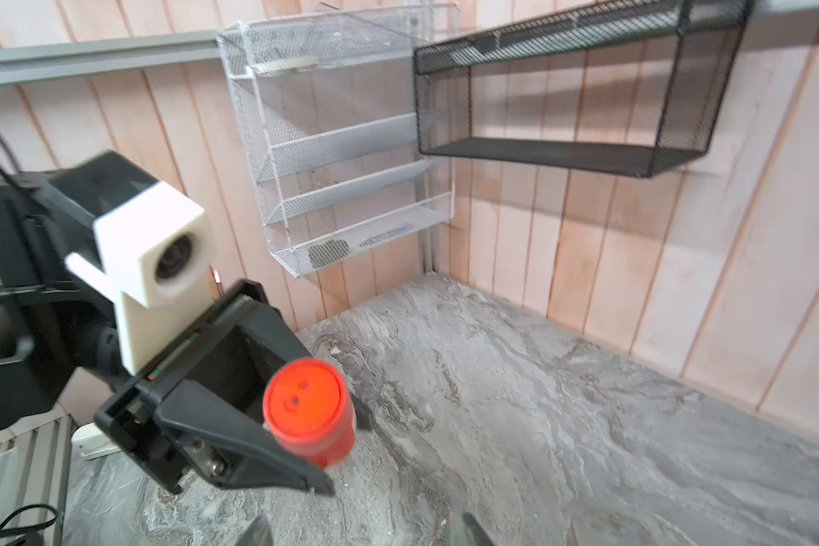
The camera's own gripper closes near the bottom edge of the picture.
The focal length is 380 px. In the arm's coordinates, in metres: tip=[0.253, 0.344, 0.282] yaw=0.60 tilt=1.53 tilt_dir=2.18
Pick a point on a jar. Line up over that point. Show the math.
Jar: at (309, 410)
Where the gripper would land: below the picture
Error right in the picture ≈ -0.022 m
Error up in the picture ≈ 0.046 m
Picture right, in the arm's axes = (cos(yaw), sin(yaw)) = (cos(0.60), sin(0.60)) = (0.825, 0.565)
Picture up, in the arm's axes = (-sin(yaw), cos(yaw)) = (-0.565, 0.825)
Move = error right · picture right + error up · picture up = -0.022 · (0.825, 0.565) + 0.046 · (-0.565, 0.825) = (-0.044, 0.026) m
Goal = tip + move = (0.253, 0.344) + (-0.044, 0.026) = (0.209, 0.370) m
Distance to move = √((-0.044)² + 0.026²) = 0.051 m
Lined up to begin with (within 0.02 m)? 0.051 ≥ 0.02, so no
